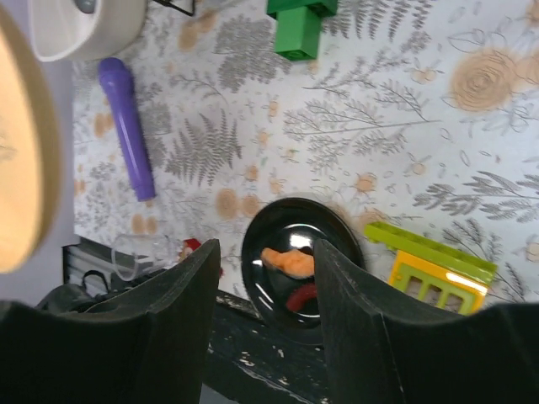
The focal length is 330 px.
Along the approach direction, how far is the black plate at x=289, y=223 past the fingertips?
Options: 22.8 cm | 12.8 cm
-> 12.8 cm
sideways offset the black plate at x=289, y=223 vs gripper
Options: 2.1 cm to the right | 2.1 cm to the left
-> 2.1 cm to the right
